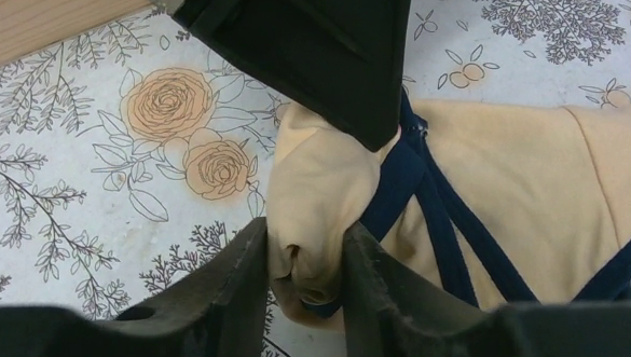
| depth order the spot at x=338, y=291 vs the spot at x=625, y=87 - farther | the spot at x=625, y=87 |
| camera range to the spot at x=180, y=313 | 7.5 centimetres |
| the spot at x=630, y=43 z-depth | 21.1 centimetres |
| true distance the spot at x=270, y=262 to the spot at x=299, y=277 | 0.9 centimetres |
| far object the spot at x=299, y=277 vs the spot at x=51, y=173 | the spot at x=51, y=173 |
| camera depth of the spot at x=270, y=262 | 13.4 centimetres |
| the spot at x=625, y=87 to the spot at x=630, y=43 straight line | 2.6 centimetres |
